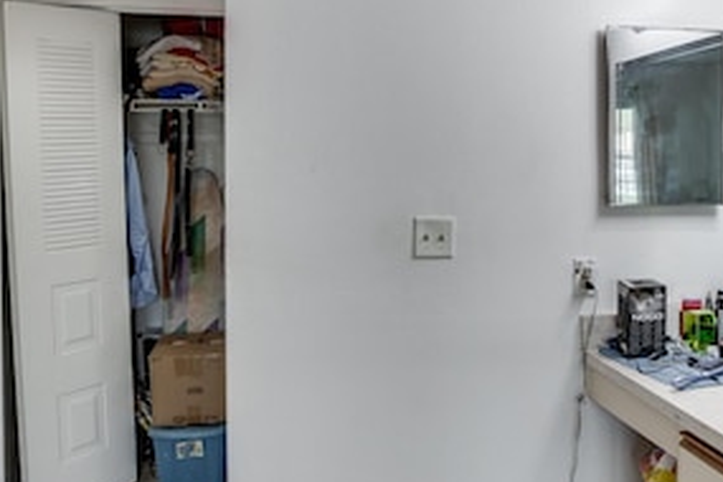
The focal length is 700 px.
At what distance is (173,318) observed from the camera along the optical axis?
11.3 feet

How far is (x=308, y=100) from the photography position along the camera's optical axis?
6.70 feet

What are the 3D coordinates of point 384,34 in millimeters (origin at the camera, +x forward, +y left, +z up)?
(2039, -75, 626)

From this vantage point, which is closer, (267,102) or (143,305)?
(267,102)

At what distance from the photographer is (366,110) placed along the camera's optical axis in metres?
2.06

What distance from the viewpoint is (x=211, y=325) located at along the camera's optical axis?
3.43 meters

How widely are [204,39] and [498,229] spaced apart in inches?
69.3

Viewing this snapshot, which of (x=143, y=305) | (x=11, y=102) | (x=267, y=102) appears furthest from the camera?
(x=143, y=305)

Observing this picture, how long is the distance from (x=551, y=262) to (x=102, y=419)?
202cm

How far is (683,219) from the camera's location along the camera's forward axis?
7.22 feet

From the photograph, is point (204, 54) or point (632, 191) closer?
point (632, 191)

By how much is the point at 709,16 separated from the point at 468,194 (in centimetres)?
103

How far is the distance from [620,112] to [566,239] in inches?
17.3

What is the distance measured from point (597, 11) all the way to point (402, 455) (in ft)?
4.96

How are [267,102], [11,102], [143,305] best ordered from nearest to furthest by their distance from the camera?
1. [267,102]
2. [11,102]
3. [143,305]

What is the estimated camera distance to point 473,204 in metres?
2.12

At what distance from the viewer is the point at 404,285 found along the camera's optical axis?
2128mm

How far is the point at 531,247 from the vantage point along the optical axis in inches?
84.6

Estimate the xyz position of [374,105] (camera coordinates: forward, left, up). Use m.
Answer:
(2.06, -0.05, 0.41)

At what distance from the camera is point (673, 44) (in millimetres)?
2126

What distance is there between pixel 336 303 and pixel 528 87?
2.91 feet

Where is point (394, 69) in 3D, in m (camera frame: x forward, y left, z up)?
(2.05, -0.11, 0.52)

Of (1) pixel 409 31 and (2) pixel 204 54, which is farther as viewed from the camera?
(2) pixel 204 54
